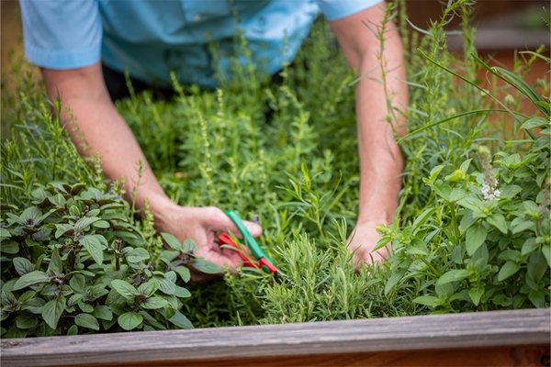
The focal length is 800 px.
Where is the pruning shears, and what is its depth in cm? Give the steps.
Position in the image: (251, 244)
Edge pixels: (226, 212), (278, 274)
Span in the image = √((278 − 226)² + (274 − 212)²) = 81 px
Real span ≈ 13.0 cm
Depth = focal length × real span ÷ span in the image = 800 × 13.0 ÷ 81 = 128.4 cm
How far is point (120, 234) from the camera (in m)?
1.23
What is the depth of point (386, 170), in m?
1.36
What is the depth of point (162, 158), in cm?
175.7
